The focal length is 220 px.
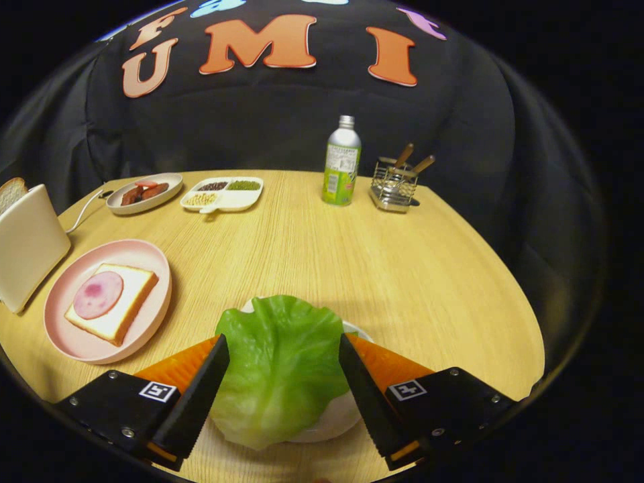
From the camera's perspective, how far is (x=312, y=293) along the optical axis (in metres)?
0.239

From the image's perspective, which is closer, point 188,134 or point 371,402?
point 371,402

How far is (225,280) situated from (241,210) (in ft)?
0.591

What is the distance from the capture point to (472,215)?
66.9 cm

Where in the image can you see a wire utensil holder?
(395,184)

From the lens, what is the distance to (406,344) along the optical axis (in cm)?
19.3

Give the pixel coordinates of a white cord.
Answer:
[84,208]

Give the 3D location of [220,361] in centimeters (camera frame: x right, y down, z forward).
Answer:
(-5.9, 8.6, 10.6)

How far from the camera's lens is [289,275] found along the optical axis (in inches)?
10.13

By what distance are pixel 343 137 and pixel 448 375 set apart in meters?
0.373

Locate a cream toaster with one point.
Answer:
(23, 247)

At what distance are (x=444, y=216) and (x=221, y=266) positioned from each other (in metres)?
0.458

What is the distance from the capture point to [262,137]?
58.9 centimetres

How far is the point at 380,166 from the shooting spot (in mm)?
437

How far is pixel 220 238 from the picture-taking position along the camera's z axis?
301mm

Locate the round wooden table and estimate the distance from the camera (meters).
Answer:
(373,268), 0.283 meters

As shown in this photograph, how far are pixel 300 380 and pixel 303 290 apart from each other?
124mm

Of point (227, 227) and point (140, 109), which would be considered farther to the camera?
point (140, 109)

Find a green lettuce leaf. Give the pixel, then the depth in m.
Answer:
[280, 366], 0.134 m

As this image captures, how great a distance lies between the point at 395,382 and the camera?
80 mm

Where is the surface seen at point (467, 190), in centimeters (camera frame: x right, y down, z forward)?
(54.0, -21.2, 65.4)

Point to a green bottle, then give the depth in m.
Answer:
(341, 161), 0.352 m

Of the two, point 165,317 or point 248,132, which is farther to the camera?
point 248,132
